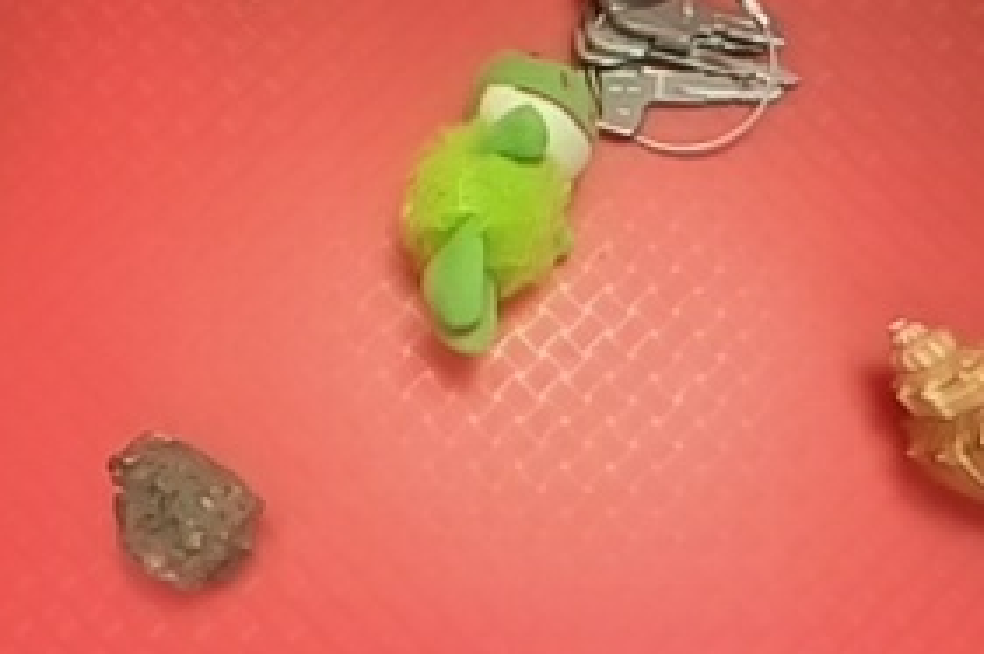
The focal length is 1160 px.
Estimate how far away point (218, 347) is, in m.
0.304
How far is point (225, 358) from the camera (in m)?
0.303
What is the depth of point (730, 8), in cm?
31.5
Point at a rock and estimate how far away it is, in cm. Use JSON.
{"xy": [183, 512], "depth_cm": 27.5}
